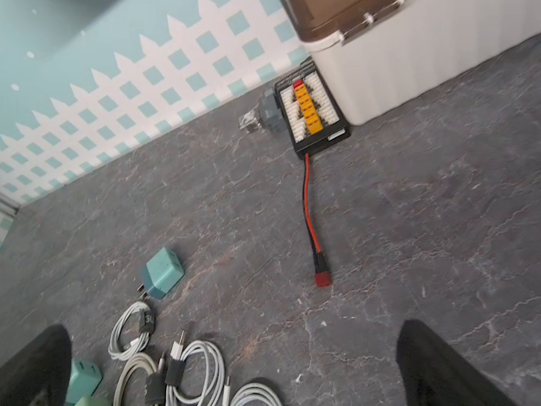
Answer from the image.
Question: Along the viewing direction, how far away is the teal charger @ <161, 273> in centimeters? Round it. Leave out the unit.
Answer: 40

Question: Is the teal charger @ <161, 273> leftward or rightward of the gripper?
Answer: left

